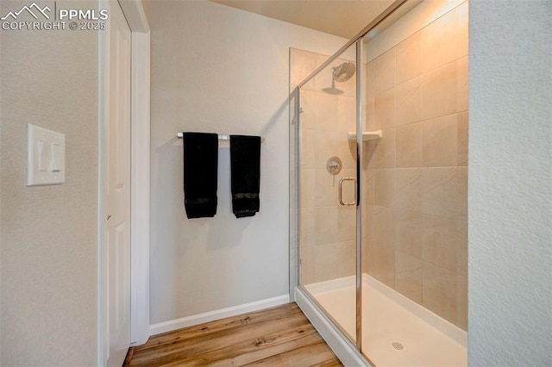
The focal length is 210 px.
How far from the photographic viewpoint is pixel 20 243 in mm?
407

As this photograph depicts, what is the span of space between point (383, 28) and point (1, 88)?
226cm

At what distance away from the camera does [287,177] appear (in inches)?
73.2

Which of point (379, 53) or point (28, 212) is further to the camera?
point (379, 53)

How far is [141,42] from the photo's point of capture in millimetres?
1355

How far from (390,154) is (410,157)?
0.62 feet

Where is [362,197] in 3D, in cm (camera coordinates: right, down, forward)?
(56, 9, 136)

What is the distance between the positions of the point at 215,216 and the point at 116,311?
30.0 inches

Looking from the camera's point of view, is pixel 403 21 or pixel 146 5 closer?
pixel 146 5

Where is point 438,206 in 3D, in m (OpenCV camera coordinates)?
(1.14, 0.16, 1.48)

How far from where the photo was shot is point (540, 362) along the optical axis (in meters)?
0.32

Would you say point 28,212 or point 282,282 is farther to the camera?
point 282,282

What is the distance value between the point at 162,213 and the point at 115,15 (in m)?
1.14

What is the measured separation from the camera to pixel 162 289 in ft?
4.94

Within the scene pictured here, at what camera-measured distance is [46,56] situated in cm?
48

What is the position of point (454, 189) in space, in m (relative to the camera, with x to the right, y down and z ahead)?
(1.17, 0.04, 1.39)

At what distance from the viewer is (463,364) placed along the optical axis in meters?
1.23

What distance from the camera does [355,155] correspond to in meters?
1.45

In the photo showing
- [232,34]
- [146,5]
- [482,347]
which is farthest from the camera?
[232,34]

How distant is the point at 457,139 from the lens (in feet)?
4.51

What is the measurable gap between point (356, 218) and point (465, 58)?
120 cm

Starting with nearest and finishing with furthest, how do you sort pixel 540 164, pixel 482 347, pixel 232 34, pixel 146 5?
pixel 540 164, pixel 482 347, pixel 146 5, pixel 232 34

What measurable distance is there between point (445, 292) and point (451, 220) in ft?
1.63
